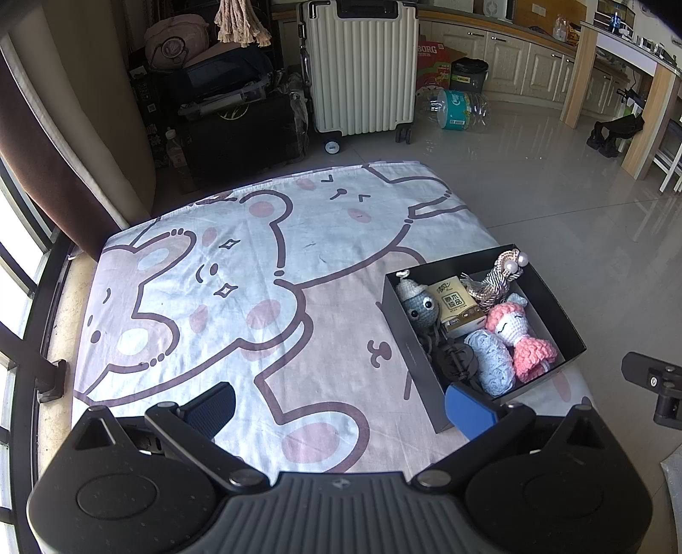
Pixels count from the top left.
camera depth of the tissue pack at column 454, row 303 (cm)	36.5
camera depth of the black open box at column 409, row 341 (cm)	32.7
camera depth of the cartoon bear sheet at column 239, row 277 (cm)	44.9
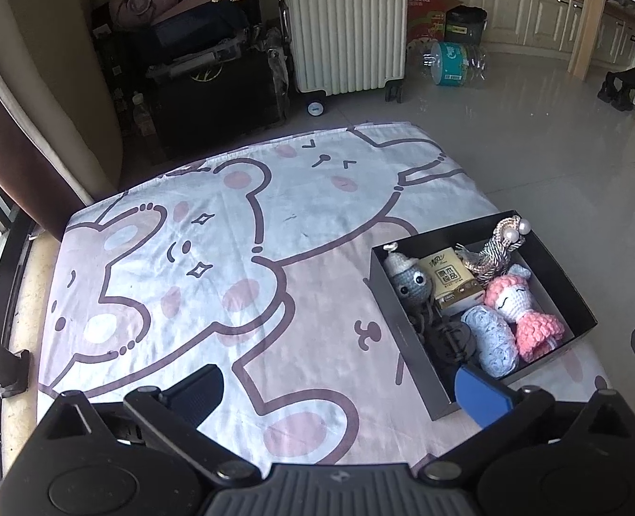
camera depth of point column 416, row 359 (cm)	30.4
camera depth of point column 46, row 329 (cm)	42.2
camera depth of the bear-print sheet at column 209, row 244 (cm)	47.5
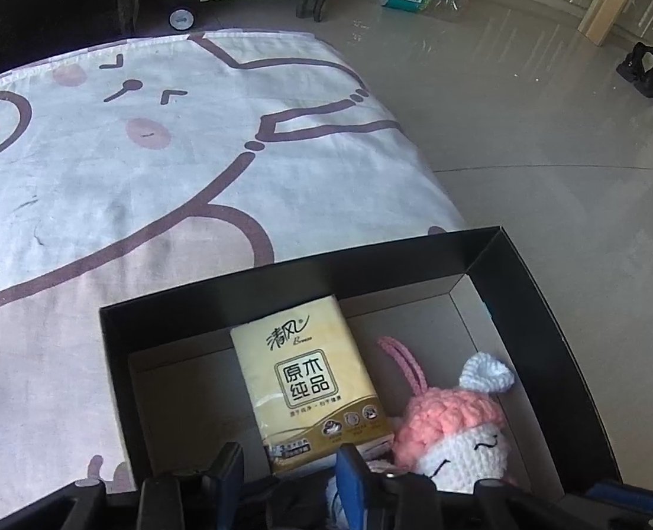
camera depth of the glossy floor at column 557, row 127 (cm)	81.0
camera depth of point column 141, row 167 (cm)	28.7
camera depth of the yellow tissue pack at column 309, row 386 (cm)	18.3
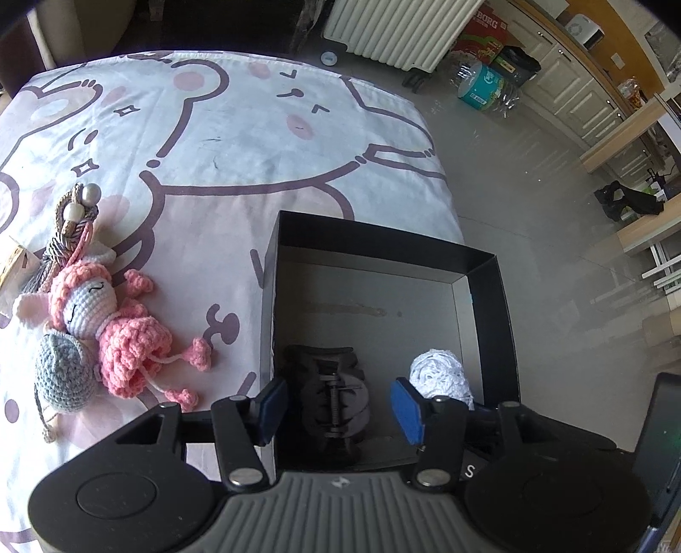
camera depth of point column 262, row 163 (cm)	29.1
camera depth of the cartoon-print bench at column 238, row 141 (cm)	29.1
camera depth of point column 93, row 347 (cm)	16.2
